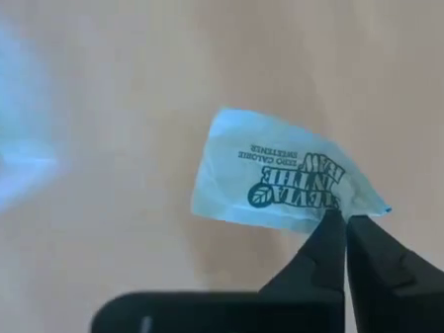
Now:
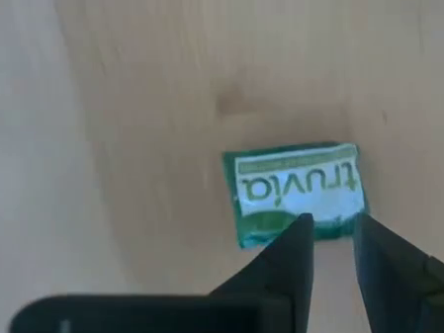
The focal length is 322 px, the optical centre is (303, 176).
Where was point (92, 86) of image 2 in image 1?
out of view
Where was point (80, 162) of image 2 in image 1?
out of view
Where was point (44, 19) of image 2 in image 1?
out of view
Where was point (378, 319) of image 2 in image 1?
on the gripper
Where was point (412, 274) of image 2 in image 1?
on the gripper
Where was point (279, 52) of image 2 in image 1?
out of view
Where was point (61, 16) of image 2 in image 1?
out of view
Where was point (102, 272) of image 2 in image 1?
out of view
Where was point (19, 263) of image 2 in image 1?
out of view
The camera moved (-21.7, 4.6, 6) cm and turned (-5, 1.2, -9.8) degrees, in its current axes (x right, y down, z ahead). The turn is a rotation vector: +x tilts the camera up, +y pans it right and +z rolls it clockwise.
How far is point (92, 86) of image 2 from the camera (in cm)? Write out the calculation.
Same point in image 1: out of view, so can't triangulate
Depth ~ 11.0 cm
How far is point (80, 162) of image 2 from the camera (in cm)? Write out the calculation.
Same point in image 1: out of view, so can't triangulate
Depth ~ 11.4 cm
